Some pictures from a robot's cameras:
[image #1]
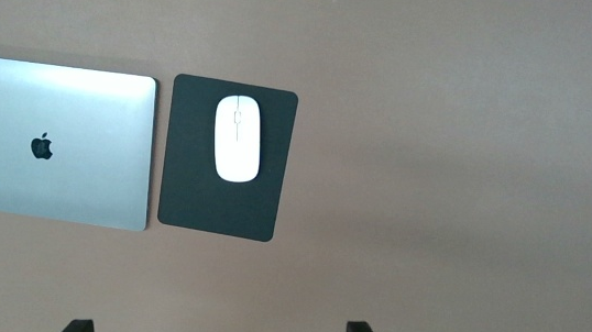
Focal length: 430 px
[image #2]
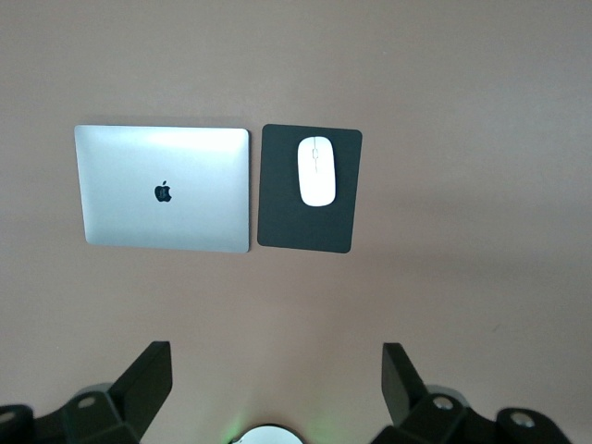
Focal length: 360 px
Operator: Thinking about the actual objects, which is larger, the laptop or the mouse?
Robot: The laptop.
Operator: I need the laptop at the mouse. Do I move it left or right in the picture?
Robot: Right.
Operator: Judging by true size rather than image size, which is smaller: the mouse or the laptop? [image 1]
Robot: The mouse.
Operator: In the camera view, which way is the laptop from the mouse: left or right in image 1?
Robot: Left.
